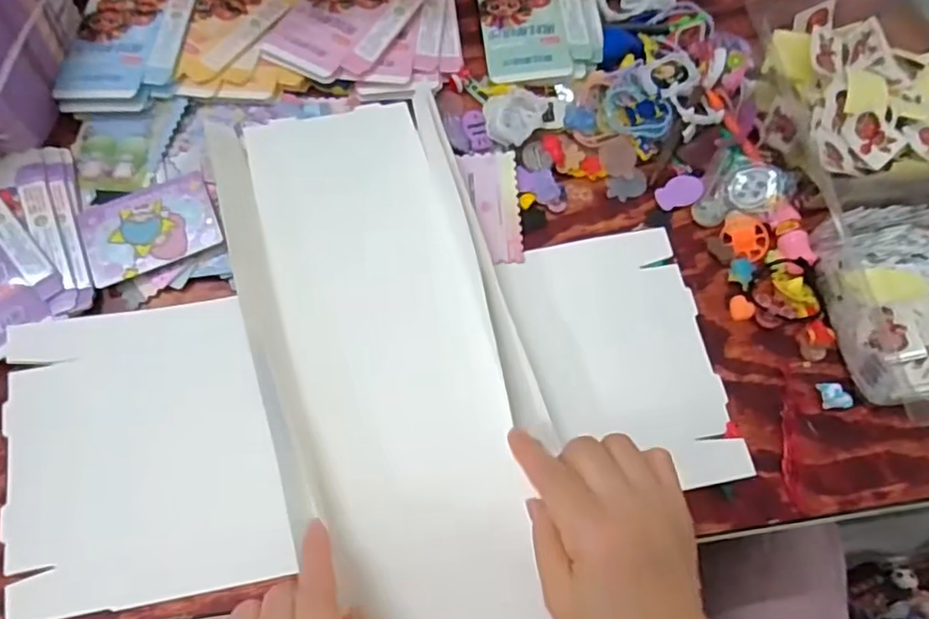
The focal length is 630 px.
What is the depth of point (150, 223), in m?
0.429
